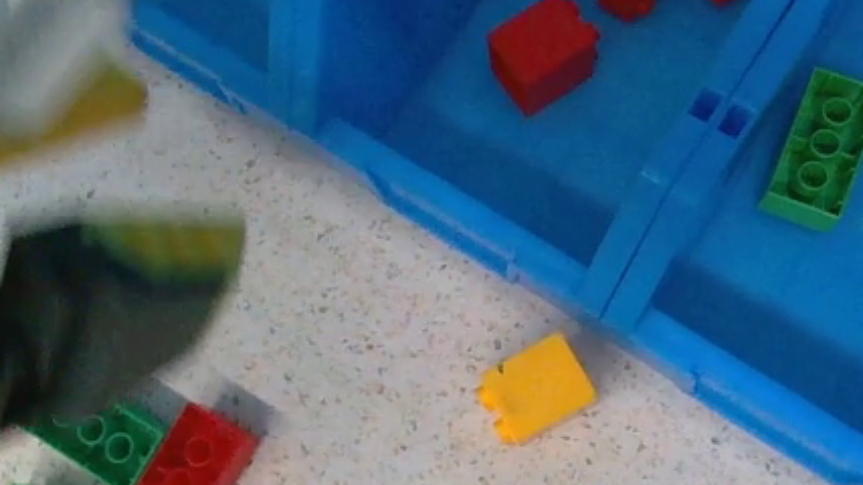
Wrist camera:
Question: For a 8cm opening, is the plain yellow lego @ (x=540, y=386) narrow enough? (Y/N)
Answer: Y

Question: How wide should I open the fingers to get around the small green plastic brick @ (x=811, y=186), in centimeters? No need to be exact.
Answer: Approximately 3cm

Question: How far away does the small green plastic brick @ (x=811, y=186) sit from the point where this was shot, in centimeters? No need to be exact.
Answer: Approximately 33cm

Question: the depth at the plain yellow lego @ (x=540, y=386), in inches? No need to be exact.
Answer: Approximately 13in

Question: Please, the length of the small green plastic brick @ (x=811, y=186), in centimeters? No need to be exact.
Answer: Approximately 7cm

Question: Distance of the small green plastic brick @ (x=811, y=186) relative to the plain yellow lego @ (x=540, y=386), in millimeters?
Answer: Approximately 144mm

